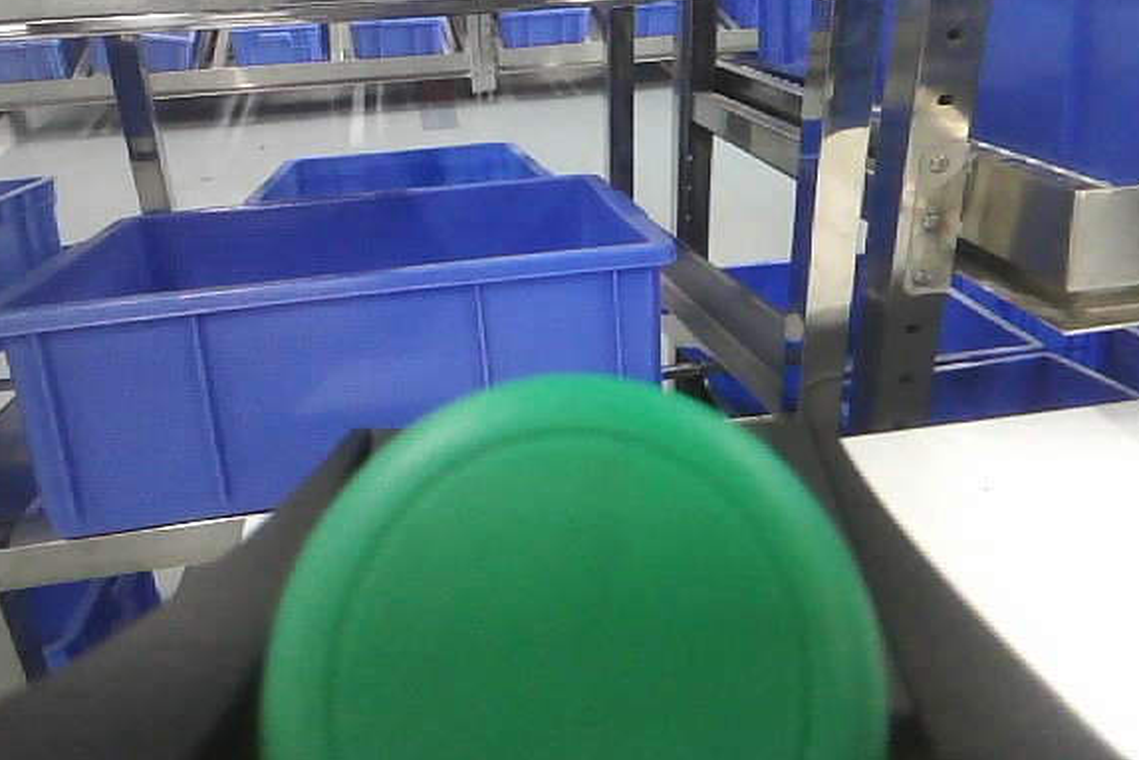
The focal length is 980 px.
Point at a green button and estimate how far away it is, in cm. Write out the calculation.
Location: (574, 604)
Edges: (294, 568), (856, 568)
Apparent span = 856 - 294 = 562 px
True span ≈ 4.4 cm
Depth = focal length × true span / apparent span = 980 × 4.4 / 562 = 7.7 cm
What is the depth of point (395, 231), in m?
0.999
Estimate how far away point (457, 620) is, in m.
0.074
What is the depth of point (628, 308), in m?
0.718
